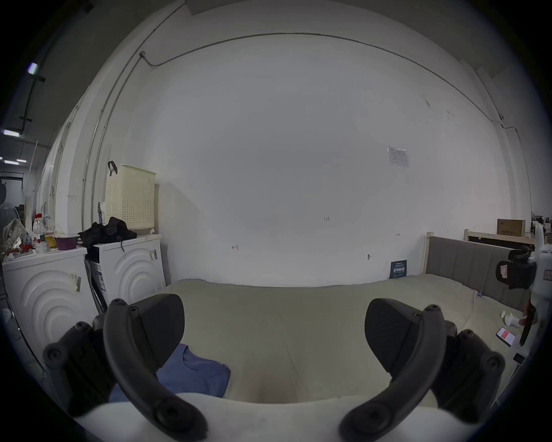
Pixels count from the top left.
Estimate how far from the lens the spot at 159,118 is. In cm, please. -> 115.6
Given 47 centimeters, is the spot at 200,173 nearer the camera than that? Write 1 for yes and 0 for no. -> 0
How far would I have to move to get from the spot at 159,118 to the spot at 417,178 in a straight line in cm? -> 250.9
What's the distance to the spot at 178,228 from the camera position in cm? -> 117.2
Give me the depth of the spot at 231,105. In cm, please. -> 110.8
Depth estimate for the spot at 417,178, please. In cm, please. -> 103.4
